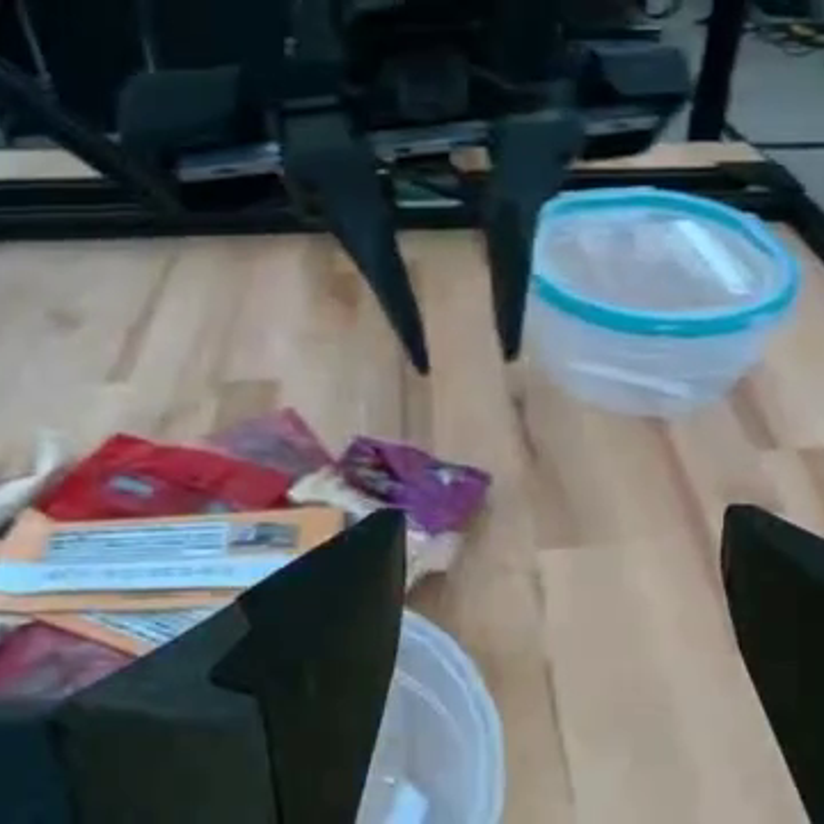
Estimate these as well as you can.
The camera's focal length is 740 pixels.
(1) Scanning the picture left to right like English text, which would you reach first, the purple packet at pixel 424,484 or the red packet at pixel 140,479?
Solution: the red packet
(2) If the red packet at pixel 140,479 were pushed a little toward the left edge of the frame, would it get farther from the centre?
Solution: yes
